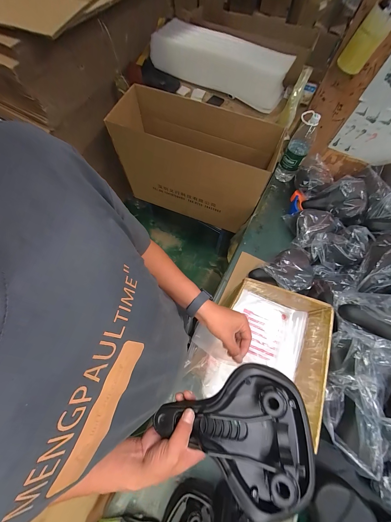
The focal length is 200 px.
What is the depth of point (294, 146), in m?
0.921
